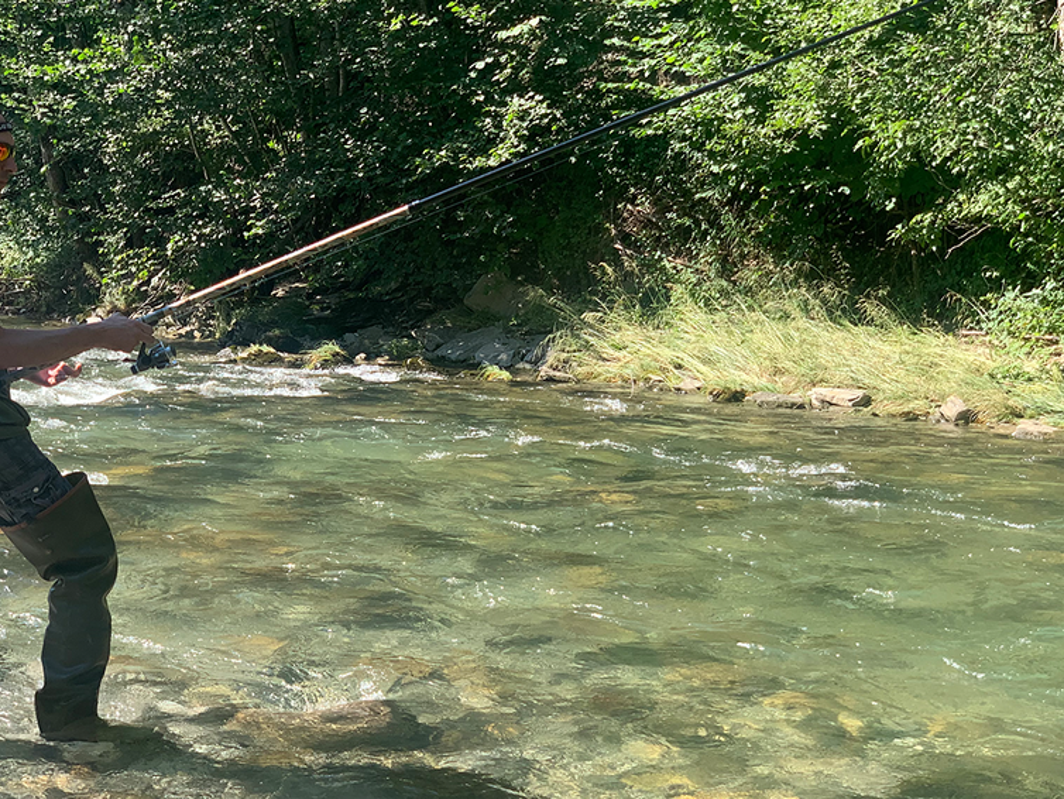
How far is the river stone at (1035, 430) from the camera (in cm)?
948.4
